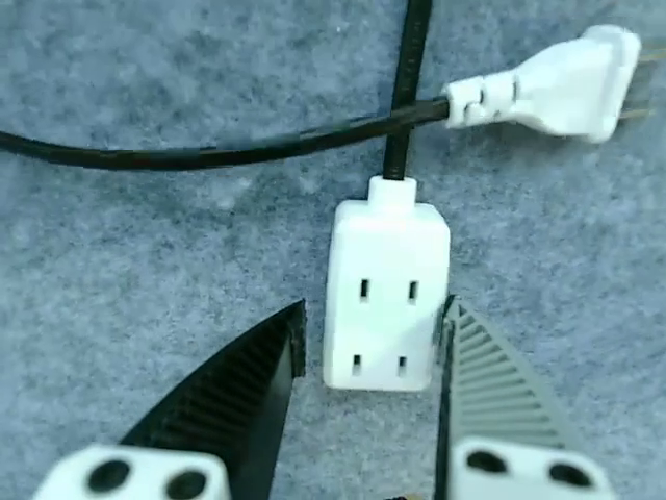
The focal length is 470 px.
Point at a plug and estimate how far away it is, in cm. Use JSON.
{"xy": [387, 283], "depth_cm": 12.0}
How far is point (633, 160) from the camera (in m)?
0.12
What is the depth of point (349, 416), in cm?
15.7
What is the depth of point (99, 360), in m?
0.15
